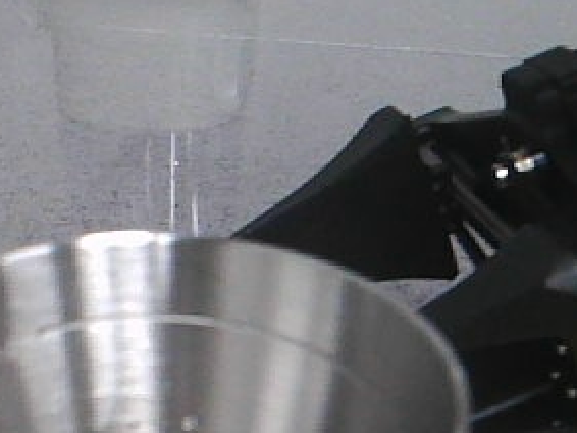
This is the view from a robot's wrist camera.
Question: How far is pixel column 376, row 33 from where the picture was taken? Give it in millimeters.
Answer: Close to 793 mm.

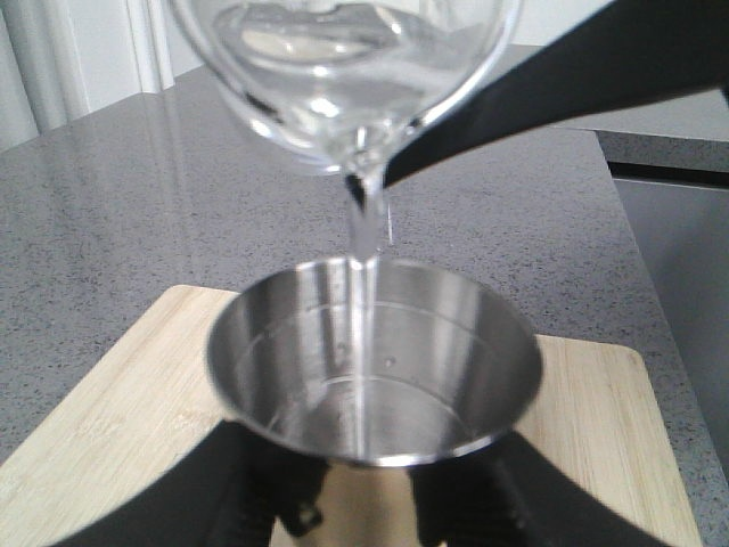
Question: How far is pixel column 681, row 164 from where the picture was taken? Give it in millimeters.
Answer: Close to 716 mm.

